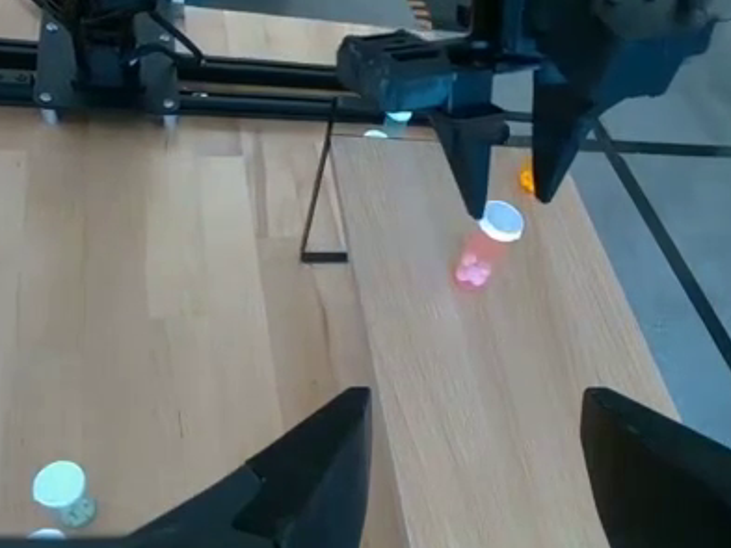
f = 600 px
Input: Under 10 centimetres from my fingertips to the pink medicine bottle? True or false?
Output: false
